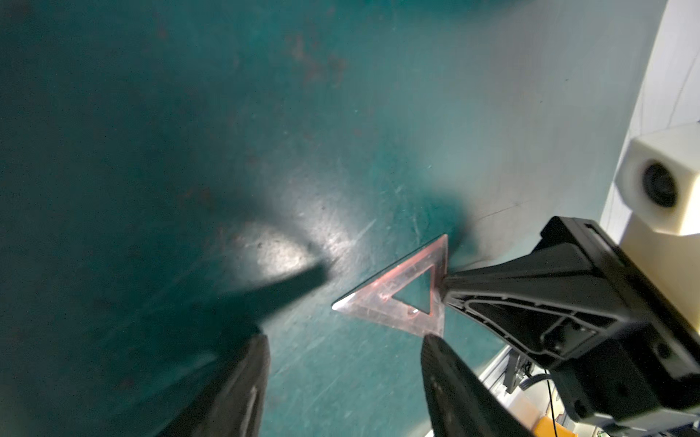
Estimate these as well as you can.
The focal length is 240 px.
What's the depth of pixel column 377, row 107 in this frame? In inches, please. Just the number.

4.0

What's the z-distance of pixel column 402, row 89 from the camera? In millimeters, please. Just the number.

107

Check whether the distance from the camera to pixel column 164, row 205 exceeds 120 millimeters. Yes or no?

no

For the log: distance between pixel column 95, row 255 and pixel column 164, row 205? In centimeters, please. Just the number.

1.8

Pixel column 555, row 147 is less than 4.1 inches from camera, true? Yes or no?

no

